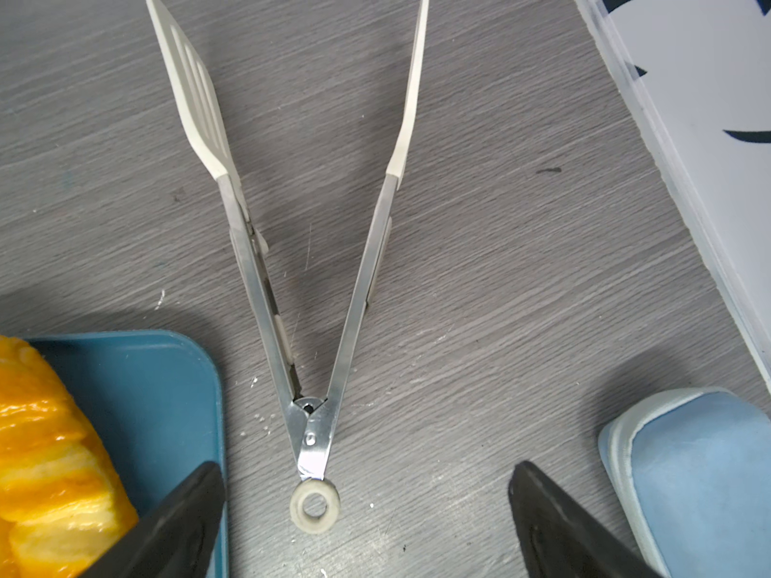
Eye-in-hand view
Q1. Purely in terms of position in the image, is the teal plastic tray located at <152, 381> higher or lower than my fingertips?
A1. higher

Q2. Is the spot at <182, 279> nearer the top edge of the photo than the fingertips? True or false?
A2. true

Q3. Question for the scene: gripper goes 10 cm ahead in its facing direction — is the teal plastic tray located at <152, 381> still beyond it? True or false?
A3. false

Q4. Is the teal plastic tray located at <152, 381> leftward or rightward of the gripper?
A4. left

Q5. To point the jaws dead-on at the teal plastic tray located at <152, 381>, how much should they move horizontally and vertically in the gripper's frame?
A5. left 12.0 cm, down 3.7 cm

